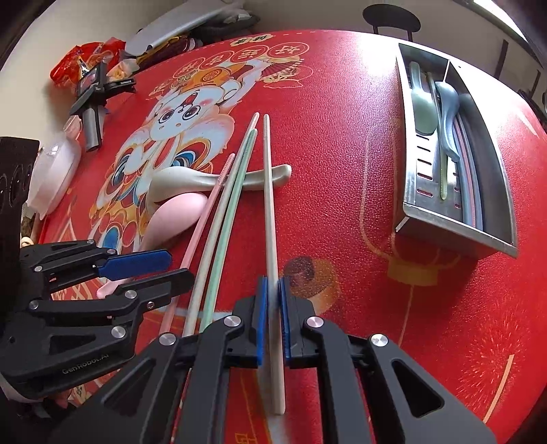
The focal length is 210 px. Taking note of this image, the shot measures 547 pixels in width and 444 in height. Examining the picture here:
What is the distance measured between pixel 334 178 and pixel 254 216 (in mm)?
67

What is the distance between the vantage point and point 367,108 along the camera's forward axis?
0.173 metres

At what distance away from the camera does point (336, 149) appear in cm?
16.2

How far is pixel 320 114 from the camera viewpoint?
0.595 feet

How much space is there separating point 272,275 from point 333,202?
2.65 inches

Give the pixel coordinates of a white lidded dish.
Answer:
(54,171)

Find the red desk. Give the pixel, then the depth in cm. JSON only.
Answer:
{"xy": [342, 137], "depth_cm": 16.5}

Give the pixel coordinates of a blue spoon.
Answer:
[448, 102]

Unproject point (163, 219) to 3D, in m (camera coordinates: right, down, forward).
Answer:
(-0.088, -0.007, 0.155)

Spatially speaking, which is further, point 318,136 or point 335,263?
point 318,136

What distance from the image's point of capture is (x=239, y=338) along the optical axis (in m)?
0.075

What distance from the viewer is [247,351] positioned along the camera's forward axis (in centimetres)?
6.9

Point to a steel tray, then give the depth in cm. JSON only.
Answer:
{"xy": [410, 191], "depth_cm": 9.3}

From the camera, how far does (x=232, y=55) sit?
0.297 m

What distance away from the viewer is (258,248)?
145 millimetres

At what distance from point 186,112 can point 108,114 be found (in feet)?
1.245

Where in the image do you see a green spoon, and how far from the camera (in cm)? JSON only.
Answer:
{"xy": [422, 109], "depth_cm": 14.0}

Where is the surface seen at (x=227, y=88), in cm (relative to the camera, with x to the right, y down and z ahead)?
(-6.1, -19.2, 24.0)

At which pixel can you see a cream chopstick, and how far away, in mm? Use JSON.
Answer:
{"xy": [269, 212], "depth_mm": 141}

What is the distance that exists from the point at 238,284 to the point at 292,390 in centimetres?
8.2

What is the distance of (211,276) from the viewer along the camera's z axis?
0.456 feet

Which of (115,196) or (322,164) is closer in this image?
(322,164)

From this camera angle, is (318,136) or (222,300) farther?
(318,136)
